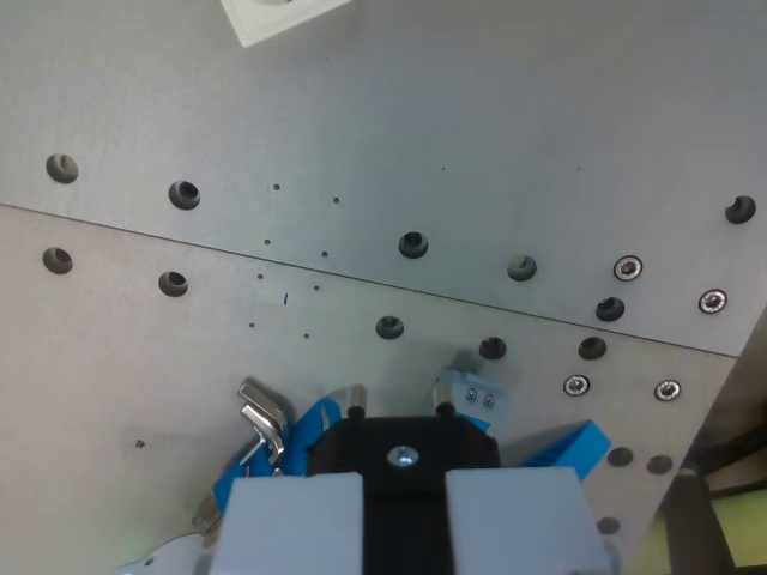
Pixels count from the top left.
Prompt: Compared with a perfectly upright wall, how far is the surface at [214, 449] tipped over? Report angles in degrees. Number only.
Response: 90

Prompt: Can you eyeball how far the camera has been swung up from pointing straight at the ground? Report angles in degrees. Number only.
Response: 27

